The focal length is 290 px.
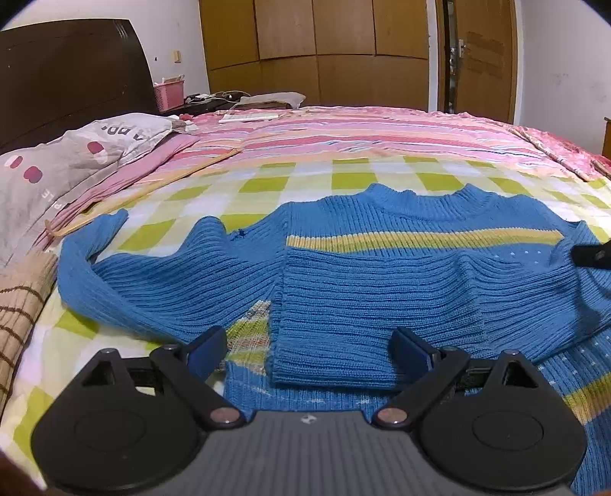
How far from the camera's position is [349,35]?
149.6cm

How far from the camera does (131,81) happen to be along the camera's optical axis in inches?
32.78

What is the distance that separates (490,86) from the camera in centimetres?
187.5

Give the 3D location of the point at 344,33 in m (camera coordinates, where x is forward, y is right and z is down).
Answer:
(1.492, 0.258, -1.622)

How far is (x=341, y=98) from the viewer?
1818mm

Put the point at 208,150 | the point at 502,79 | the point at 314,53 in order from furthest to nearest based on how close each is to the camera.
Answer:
the point at 502,79 → the point at 314,53 → the point at 208,150

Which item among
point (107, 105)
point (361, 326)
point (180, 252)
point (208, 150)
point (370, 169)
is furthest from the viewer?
point (107, 105)

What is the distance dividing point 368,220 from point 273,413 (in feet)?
0.655

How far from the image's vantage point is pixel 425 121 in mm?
713

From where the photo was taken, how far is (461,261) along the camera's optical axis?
16.4 centimetres

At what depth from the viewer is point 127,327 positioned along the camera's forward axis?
0.153 m

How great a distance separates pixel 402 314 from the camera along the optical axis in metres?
0.151

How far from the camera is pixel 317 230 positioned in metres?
0.228

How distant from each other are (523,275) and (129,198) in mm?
498

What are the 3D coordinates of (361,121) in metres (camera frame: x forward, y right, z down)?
(0.692, 0.144, -0.389)

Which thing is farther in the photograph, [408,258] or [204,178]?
[204,178]

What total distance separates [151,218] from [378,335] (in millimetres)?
291

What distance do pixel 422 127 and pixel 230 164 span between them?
50.0 cm

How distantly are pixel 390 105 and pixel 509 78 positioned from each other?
1522 millimetres

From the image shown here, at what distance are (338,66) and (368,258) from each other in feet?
6.728

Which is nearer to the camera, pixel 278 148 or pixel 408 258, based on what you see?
pixel 408 258

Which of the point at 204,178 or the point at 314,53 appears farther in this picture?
the point at 314,53

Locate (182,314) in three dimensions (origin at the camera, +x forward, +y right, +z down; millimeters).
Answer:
(160, -76, 30)
